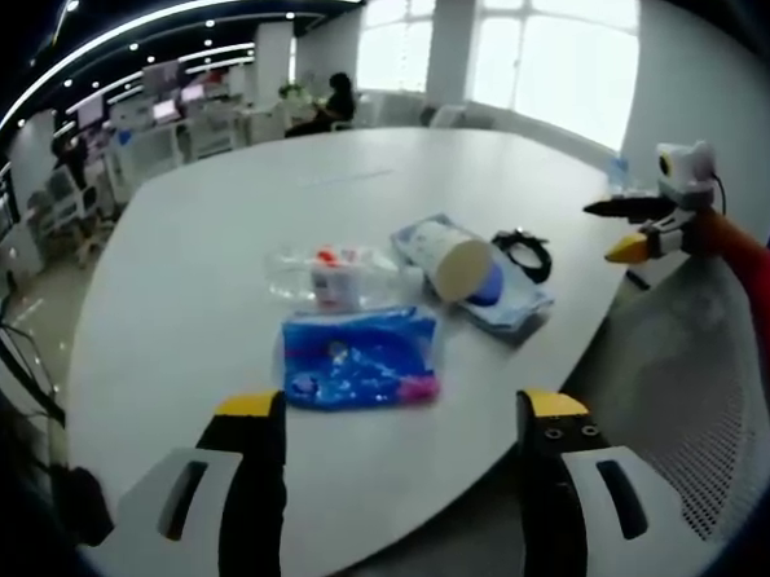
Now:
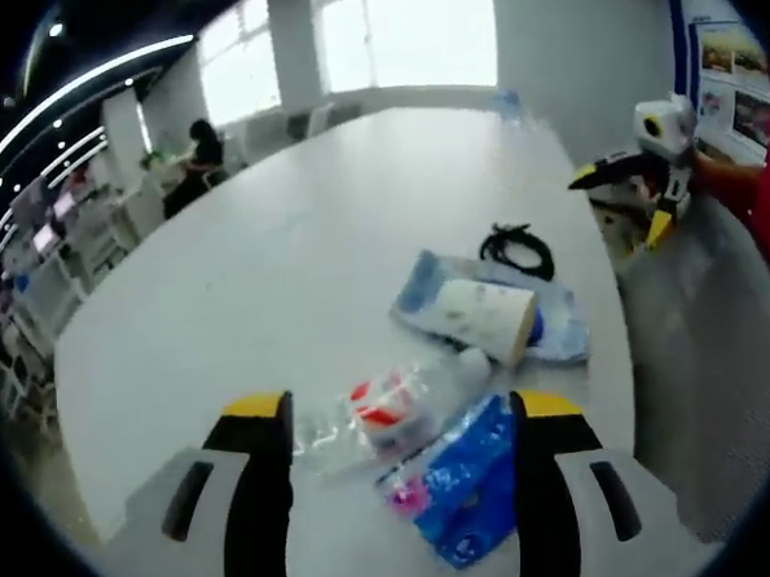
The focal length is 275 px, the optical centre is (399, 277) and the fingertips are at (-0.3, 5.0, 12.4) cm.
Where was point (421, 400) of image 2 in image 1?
[360, 268]
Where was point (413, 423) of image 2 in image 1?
[344, 275]
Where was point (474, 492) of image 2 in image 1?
[339, 340]
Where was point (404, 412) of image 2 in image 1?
[343, 264]
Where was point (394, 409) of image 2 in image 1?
[338, 257]
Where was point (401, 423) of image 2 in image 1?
[336, 270]
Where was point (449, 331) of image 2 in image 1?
[412, 252]
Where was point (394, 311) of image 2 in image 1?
[393, 236]
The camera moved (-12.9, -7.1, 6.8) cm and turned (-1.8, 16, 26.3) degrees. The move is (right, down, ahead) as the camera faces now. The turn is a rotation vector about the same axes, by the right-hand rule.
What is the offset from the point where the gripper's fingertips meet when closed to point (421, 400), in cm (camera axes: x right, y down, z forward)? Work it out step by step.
Match in image 1: (360, 268)
Lens distortion: small
Without the rotation = (360, 268) rotated by (1.8, -16, -26.3) degrees = (277, 297)
Shift in x = 277 - 421 = -144 px
Pixels from centre = 277 - 399 = -122 px
Depth = (focal length * move right - pixels from centre * move ahead) / shift = (275 * (-12.9) - (-122) * 6.8) / (-144) = (-3547.5 - (-829.6)) / (-144) = -2717.9 / (-144) = 18.9 cm
Right of the camera ≈ 1.6 cm
Down from the camera ≈ 9.1 cm
From the fingertips = (right, down, depth) - fingertips = (1.6, 9.1, 18.9) - (-0.3, 5.0, 12.4) = (1.9, 4.1, 6.5) cm
Between the fingers? no
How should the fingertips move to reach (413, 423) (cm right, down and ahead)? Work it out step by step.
Match in image 1: (344, 275)
Lens distortion: large, but it mostly cancels out here
Without the rotation = (344, 275) rotated by (1.8, -16, -26.3) degrees = (263, 312)
Shift in x = 263 - 413 = -150 px
Pixels from centre = 263 - 399 = -136 px
Depth = (focal length * move right - pixels from centre * move ahead) / shift = (275 * (-12.9) - (-136) * 6.8) / (-150) = (-3547.5 - (-924.8)) / (-150) = -2622.7 / (-150) = 17.5 cm
Right of the camera ≈ 1.0 cm
Down from the camera ≈ 10.3 cm
From the fingertips = (right, down, depth) - fingertips = (1.0, 10.3, 17.5) - (-0.3, 5.0, 12.4) = (1.3, 5.3, 5.1) cm
Between the fingers? no
